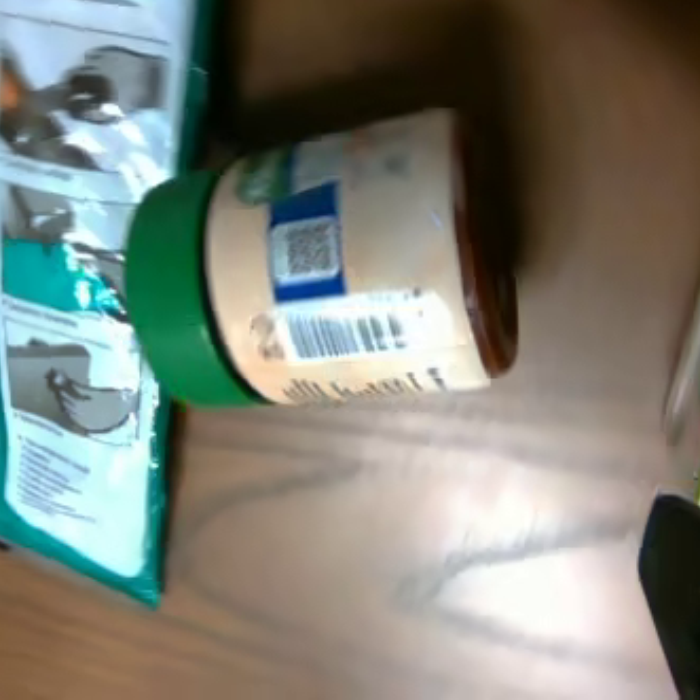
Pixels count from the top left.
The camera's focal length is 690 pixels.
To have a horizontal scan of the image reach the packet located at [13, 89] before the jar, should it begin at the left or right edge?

left

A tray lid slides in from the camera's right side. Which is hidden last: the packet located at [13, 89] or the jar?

the packet

